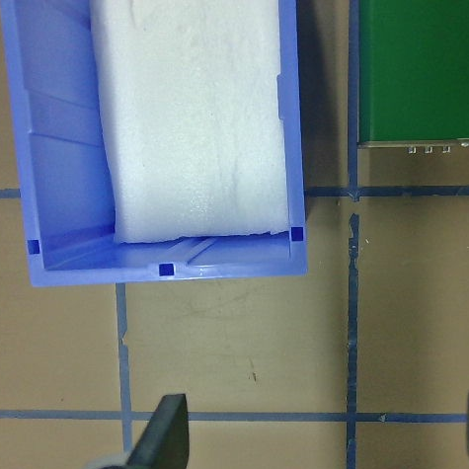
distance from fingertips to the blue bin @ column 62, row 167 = 29 cm
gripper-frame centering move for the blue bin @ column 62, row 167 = left: 19 cm and up: 9 cm
